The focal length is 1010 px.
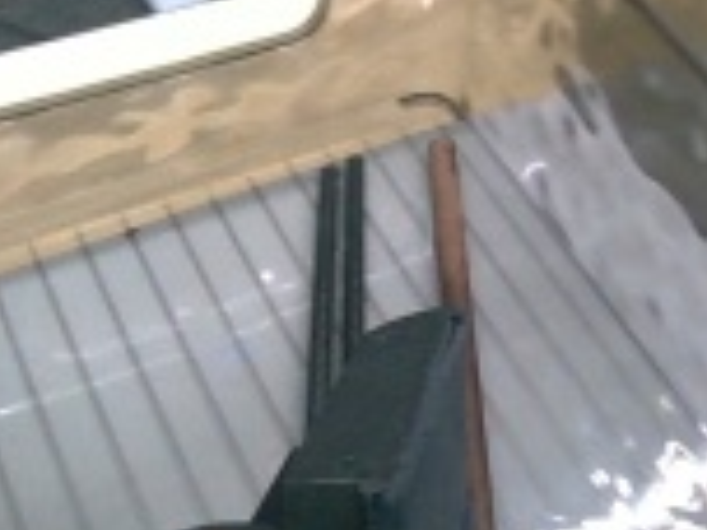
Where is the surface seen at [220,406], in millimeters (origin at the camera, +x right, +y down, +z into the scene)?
(-26, 30, 217)

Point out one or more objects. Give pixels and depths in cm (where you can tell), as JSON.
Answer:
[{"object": "darker chopstick", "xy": [327, 290], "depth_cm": 23.2}, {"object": "brown chopstick", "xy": [486, 527]}]

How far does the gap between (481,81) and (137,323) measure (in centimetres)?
10.0

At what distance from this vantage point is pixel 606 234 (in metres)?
0.223

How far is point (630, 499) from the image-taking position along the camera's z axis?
7.83 inches

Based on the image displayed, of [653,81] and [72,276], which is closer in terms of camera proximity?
[653,81]

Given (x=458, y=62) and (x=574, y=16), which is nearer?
(x=574, y=16)

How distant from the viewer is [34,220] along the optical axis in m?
0.242

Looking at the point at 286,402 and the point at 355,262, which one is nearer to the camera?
the point at 286,402

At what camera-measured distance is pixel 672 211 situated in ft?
0.638

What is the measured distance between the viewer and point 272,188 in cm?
25.3

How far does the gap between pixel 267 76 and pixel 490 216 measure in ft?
0.200

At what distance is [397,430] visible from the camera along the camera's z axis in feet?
0.269

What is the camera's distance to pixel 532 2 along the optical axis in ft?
0.726

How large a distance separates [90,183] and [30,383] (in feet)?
0.156

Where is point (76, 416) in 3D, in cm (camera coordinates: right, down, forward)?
(-5.4, 3.1, 21.7)

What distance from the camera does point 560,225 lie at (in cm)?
24.1

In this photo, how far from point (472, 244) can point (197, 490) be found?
3.32 inches
